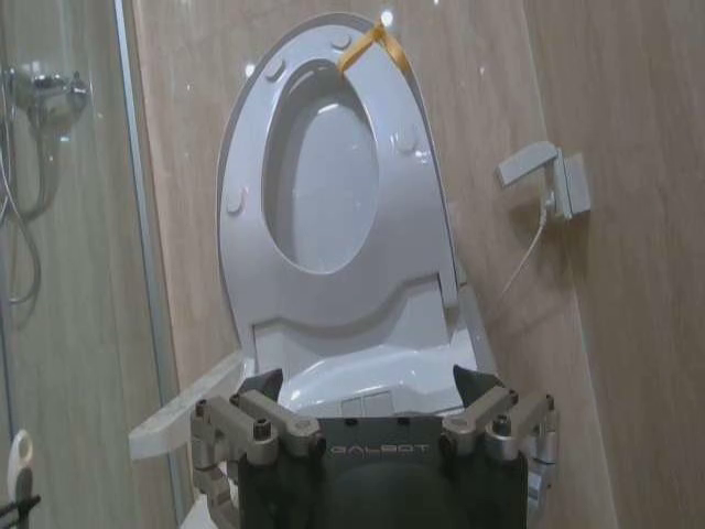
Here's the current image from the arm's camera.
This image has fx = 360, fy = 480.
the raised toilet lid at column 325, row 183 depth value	64.7 cm.
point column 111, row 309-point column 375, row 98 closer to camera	Point column 375, row 98.
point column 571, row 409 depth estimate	73.1 cm.
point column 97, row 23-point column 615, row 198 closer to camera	Point column 615, row 198.
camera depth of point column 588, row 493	70.6 cm.
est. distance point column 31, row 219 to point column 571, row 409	150.0 cm.
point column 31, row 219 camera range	106.4 cm.
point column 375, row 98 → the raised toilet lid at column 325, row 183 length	14.3 cm.
